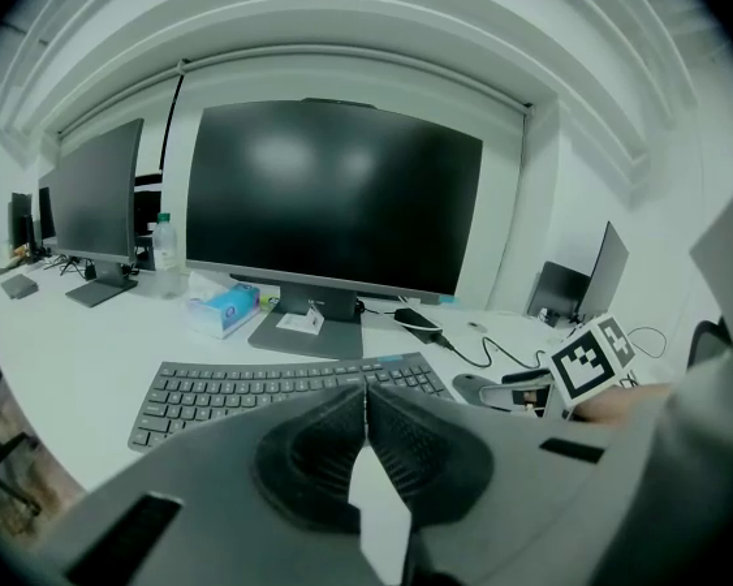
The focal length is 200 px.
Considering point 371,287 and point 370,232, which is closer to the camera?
point 370,232

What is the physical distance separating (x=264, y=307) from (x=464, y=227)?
1.531 feet

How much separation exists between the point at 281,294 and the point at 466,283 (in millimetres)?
841

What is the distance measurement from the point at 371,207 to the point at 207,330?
0.370m

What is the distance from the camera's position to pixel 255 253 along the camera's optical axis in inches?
12.23

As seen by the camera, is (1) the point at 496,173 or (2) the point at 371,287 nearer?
(2) the point at 371,287

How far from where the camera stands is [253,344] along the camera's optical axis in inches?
12.16

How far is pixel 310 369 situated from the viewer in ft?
0.867

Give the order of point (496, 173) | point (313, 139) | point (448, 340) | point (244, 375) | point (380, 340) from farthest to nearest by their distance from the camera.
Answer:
point (496, 173)
point (448, 340)
point (380, 340)
point (313, 139)
point (244, 375)

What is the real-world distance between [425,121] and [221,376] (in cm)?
50.0

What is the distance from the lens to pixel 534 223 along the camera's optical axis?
69.3 centimetres

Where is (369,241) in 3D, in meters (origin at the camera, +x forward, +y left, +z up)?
(0.321, -0.005, 0.086)

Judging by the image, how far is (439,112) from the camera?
0.625 m

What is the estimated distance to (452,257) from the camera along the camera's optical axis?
0.340 metres

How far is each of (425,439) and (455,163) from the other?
0.385 meters

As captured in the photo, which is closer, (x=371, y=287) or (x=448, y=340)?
(x=371, y=287)

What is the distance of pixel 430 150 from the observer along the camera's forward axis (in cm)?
28.1

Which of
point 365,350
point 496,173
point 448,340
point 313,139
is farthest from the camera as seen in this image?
point 496,173

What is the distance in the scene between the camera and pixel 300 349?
32.3cm

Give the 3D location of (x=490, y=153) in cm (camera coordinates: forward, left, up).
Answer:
(69.6, -56.8, 63.4)

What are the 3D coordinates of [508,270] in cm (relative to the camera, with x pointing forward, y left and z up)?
(84.2, -69.3, 10.9)

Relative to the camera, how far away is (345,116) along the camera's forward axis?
25.4 cm

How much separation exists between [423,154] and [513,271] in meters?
0.814
